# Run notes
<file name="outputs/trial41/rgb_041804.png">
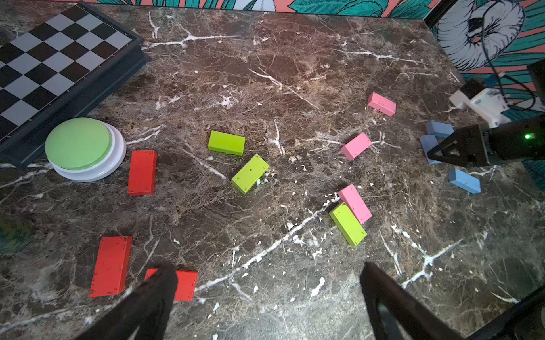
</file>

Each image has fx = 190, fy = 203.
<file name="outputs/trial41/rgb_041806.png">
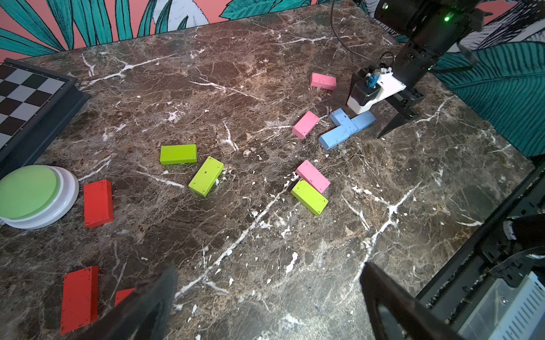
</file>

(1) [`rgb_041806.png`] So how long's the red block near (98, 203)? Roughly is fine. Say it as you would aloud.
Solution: six centimetres
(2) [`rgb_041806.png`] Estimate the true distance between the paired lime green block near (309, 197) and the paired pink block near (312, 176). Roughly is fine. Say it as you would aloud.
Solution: four centimetres
